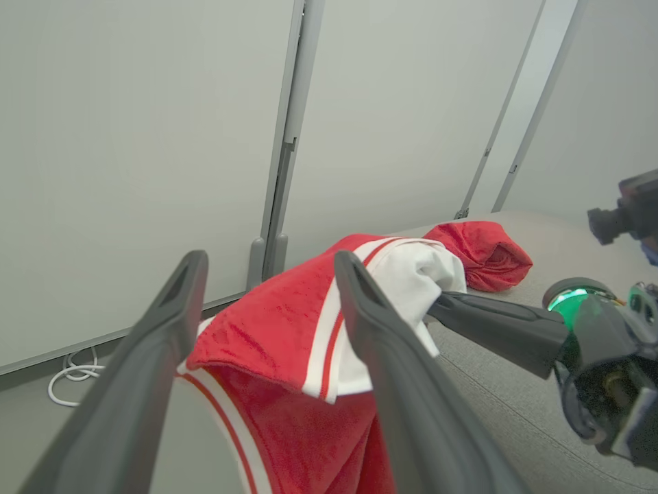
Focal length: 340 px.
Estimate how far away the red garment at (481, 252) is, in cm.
50.4
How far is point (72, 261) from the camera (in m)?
0.604
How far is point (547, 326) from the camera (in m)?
0.151
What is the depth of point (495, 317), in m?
0.163
